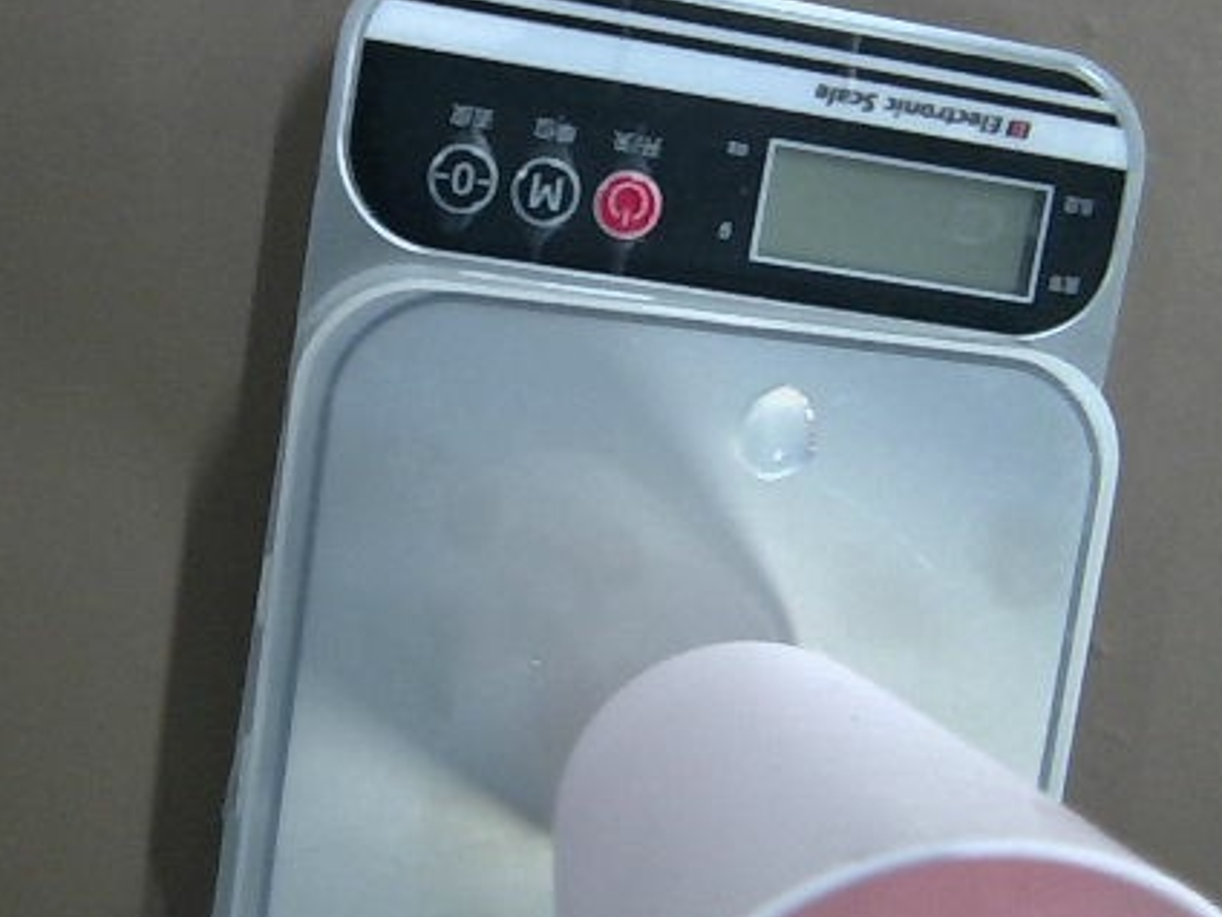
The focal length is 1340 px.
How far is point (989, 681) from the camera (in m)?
0.241
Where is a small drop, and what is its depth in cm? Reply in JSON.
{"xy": [779, 428], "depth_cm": 22.8}
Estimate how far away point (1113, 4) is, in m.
0.260
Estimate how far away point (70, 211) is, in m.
0.242
